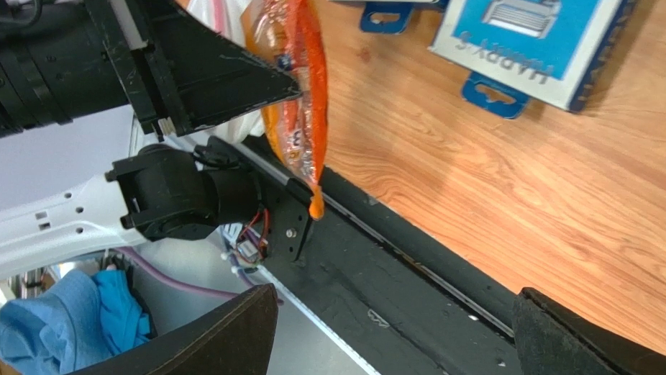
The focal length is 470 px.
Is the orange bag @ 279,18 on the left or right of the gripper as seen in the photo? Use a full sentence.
For alignment with the orange bag @ 279,18, the direction of travel is left.

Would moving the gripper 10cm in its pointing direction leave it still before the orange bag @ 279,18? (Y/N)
Y

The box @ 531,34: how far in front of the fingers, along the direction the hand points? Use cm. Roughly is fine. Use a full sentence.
The remaining forward travel before the fingers are even with the box @ 531,34 is 22cm.

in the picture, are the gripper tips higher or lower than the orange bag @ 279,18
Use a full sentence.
The gripper tips are lower in the picture.

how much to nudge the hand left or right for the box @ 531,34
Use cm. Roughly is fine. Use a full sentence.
Compared with the fingertips, the box @ 531,34 sits off to the side by 9cm to the right.

